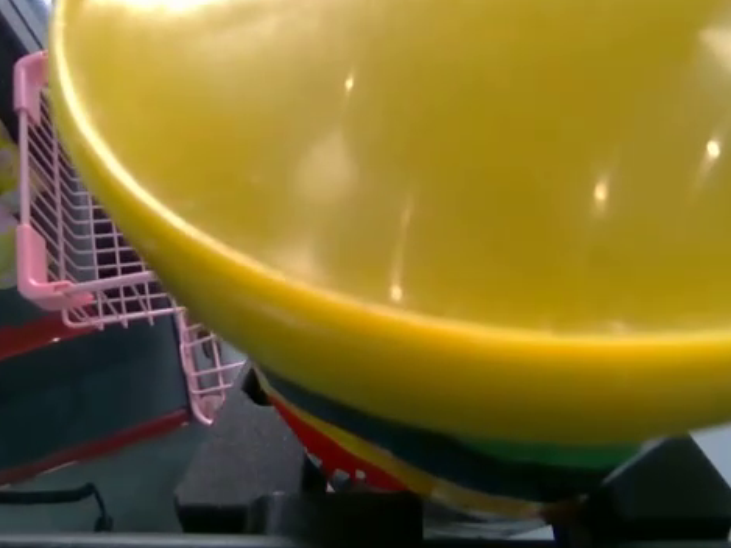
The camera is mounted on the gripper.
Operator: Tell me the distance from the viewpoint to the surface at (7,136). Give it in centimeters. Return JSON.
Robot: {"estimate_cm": 62.5}
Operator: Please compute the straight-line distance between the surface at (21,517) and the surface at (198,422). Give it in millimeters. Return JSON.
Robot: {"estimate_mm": 353}
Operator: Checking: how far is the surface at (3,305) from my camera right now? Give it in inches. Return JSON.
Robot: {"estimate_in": 26.2}
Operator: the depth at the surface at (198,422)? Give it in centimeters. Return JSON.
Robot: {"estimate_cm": 102.9}
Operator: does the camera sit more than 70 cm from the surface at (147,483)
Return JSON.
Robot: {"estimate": true}
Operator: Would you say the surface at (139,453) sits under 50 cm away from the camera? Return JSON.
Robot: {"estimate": false}
